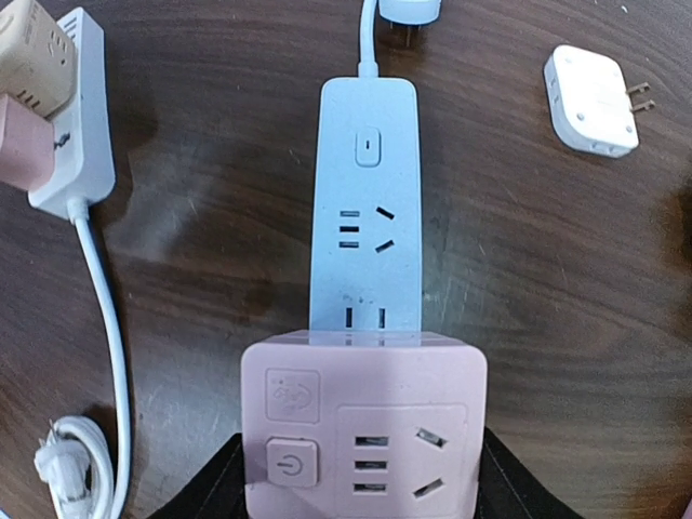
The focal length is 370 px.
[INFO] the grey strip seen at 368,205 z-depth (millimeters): 147
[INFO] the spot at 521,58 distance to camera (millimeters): 186
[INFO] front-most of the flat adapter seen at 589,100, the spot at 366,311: spot at 366,311
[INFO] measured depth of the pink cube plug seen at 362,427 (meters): 0.078
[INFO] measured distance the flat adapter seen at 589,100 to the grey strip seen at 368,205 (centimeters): 14.5
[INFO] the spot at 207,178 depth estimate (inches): 7.1
